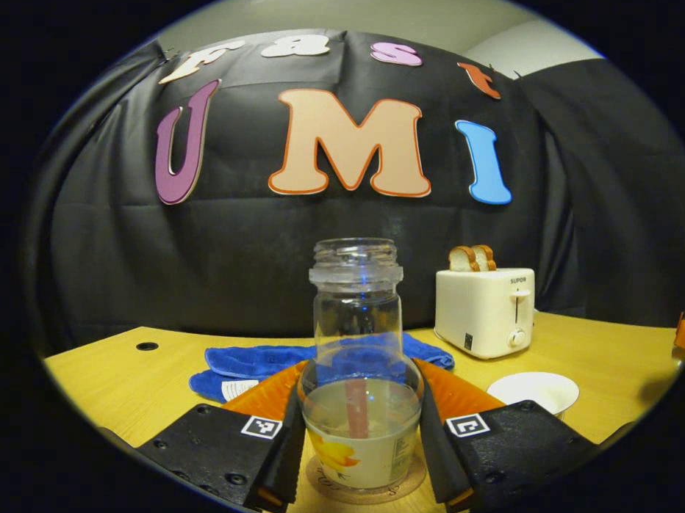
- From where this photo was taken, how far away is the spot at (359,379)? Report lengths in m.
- The camera is 0.082 meters from the spot at (359,379).
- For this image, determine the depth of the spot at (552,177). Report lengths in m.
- The spot at (552,177) sits about 0.546 meters away.
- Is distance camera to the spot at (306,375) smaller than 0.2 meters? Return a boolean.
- True
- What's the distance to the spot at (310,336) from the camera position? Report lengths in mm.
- The spot at (310,336) sits about 489 millimeters away.
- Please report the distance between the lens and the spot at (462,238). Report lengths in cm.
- About 50.7 centimeters.
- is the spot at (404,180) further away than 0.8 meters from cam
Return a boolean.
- False
